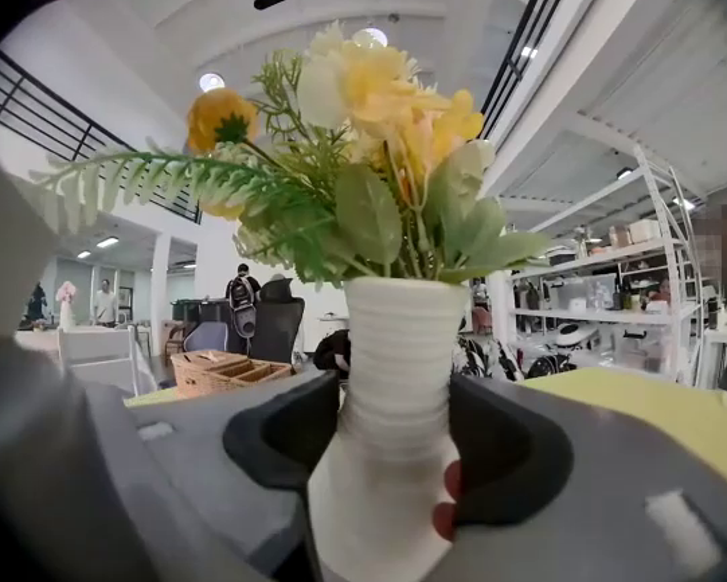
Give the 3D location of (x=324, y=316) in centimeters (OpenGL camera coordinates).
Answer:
(-67.6, -44.3, -352.8)

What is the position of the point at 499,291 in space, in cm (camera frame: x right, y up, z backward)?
(176.9, -2.3, -231.3)

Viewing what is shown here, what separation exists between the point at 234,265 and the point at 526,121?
4889 mm

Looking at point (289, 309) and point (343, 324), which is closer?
point (289, 309)

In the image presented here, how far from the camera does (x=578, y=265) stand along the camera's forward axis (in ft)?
3.462

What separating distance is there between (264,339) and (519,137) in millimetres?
2976

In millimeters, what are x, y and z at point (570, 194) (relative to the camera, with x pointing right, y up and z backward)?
(3723, 1728, -2325)

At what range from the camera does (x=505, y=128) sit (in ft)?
4.661

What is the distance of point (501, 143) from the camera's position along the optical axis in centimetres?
164.6

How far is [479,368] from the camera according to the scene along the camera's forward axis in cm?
138.8

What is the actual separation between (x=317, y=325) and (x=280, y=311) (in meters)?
2.173

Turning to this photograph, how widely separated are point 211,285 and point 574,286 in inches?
218.23

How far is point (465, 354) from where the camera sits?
1.769m

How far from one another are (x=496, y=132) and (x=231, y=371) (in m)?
2.893

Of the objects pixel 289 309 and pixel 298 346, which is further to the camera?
pixel 298 346

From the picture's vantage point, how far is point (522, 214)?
2966mm

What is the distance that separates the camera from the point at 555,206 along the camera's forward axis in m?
2.659

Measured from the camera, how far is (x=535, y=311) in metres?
1.715

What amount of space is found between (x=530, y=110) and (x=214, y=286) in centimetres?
548.6

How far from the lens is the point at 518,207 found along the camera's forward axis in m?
2.768
